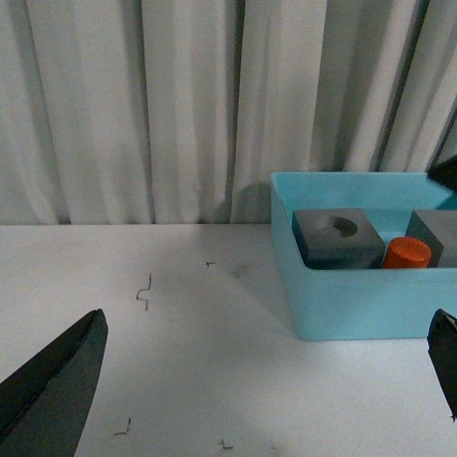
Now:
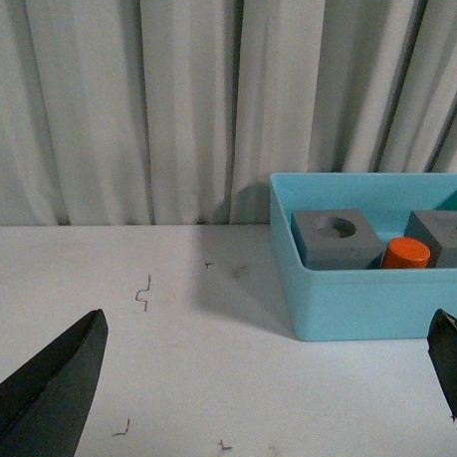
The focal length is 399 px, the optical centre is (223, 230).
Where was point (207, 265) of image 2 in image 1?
[208, 264]
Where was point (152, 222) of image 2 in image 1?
[153, 221]
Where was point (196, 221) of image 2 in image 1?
[197, 220]
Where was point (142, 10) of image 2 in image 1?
[144, 9]
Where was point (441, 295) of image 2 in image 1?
[443, 295]
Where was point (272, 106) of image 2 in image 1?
[273, 105]
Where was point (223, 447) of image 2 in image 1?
[224, 447]
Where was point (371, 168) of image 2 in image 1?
[372, 168]
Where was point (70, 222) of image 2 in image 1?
[70, 221]
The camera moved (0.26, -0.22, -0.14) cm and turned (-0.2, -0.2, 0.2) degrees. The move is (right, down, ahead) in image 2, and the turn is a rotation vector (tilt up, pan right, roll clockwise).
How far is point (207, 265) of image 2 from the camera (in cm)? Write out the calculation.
In image 1: (208, 264)
Lens distortion: small
Without the rotation = (208, 264) rotated by (0.2, 0.2, -0.2) degrees = (210, 263)
Shift in x = 210 − 207 = 3 px, too small to triangulate
Estimated depth ≈ 55.6 cm
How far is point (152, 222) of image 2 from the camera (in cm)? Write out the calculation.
In image 1: (153, 221)
Lens distortion: small
Without the rotation = (153, 221) rotated by (0.2, 0.2, -0.2) degrees = (154, 220)
Shift in x = 154 − 152 = 2 px, too small to triangulate
Estimated depth ≈ 64.8 cm
